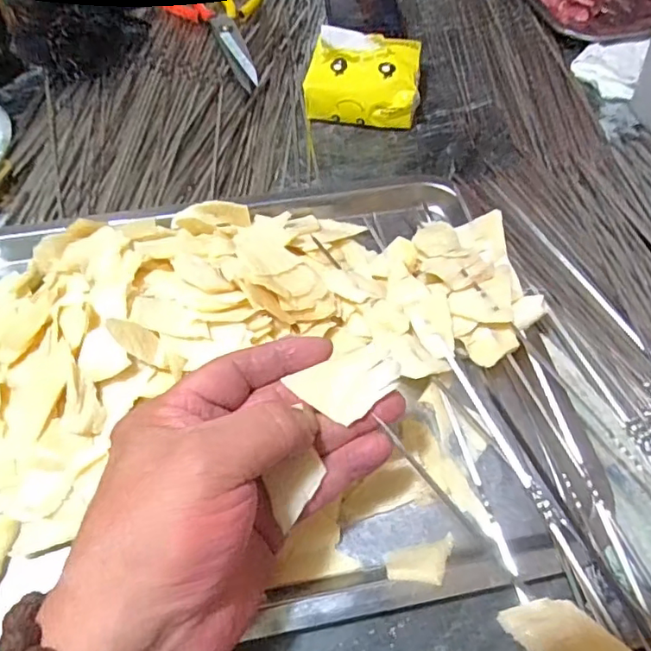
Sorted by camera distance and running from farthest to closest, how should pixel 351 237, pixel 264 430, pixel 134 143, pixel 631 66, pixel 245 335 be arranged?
pixel 631 66 → pixel 134 143 → pixel 351 237 → pixel 245 335 → pixel 264 430

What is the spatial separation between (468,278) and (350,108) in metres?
0.203

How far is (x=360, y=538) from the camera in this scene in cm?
30.4

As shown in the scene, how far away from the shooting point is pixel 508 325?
345mm

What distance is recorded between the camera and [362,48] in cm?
46.4

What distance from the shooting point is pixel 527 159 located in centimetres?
46.5

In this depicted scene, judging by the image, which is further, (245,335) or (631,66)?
(631,66)

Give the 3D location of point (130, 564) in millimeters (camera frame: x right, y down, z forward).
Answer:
(-67, 82, 193)

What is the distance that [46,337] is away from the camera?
31.7 cm

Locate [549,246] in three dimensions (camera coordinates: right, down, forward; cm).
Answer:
(16.7, -5.9, 41.6)

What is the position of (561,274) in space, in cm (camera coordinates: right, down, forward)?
(17.0, -3.7, 40.3)

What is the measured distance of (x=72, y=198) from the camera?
0.425 meters

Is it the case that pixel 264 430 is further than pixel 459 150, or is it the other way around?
pixel 459 150

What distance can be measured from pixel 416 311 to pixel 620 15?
429 mm

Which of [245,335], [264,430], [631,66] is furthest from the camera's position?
[631,66]

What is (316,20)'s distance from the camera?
0.574 meters

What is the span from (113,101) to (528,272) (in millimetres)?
367

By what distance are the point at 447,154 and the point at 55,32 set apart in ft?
1.153

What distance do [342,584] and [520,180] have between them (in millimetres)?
333

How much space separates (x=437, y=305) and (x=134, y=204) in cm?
24.1

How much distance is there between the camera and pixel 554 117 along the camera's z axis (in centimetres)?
48.6

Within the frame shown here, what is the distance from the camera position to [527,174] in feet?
1.495
